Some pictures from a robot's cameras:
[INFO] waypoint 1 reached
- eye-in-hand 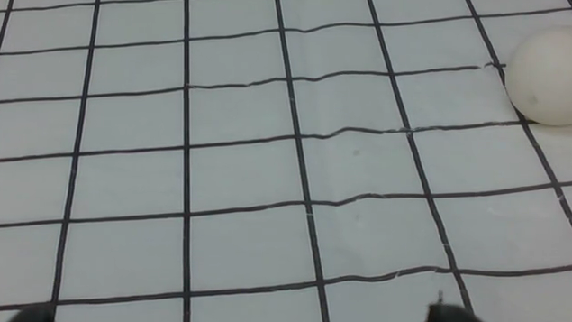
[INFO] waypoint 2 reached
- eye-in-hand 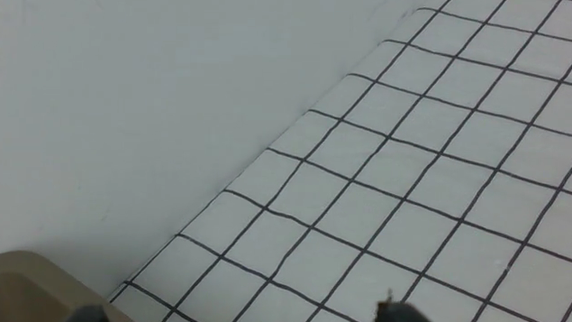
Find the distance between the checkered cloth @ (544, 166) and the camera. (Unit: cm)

about 57.7 cm

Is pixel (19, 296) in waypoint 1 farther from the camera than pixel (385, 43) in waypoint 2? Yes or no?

no

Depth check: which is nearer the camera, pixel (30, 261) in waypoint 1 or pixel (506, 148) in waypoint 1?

pixel (30, 261) in waypoint 1

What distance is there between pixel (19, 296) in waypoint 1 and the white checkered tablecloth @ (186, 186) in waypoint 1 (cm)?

about 7.6 cm

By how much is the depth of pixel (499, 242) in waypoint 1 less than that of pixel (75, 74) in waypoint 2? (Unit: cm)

11.9 cm

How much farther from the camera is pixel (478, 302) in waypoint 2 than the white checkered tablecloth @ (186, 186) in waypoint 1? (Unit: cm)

17.7 cm

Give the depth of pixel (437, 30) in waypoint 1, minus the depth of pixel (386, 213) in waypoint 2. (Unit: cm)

-16.9 cm

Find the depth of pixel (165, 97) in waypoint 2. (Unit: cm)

about 47.2 cm

